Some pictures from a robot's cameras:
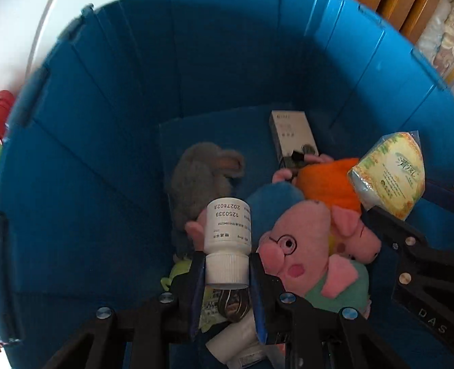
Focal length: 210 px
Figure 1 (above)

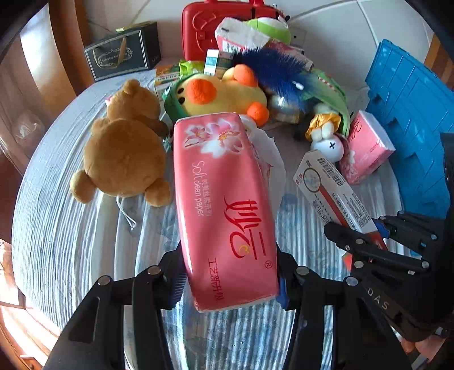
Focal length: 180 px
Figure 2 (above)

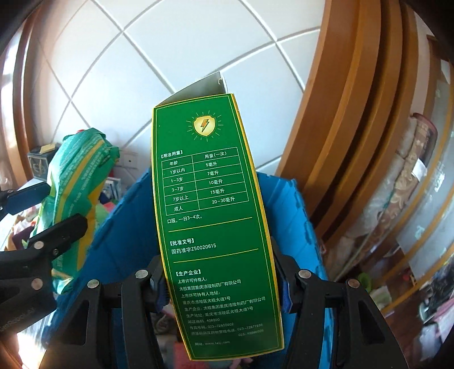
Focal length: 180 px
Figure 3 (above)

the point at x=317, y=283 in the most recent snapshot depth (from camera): 6.7 centimetres
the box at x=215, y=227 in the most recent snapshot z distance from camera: 8.9 centimetres
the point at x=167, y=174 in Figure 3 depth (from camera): 9.6 centimetres
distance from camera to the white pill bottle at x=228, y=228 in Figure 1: 12.2 centimetres
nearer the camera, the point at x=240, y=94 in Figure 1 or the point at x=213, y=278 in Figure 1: the point at x=213, y=278 in Figure 1
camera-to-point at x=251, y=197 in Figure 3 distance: 9.3 centimetres
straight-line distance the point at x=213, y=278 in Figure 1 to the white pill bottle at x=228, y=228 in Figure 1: 3.1 centimetres
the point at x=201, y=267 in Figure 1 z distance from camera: 10.6 centimetres
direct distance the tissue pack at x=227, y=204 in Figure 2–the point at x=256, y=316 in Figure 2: 16.6 centimetres
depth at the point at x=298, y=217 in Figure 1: 22.7 centimetres
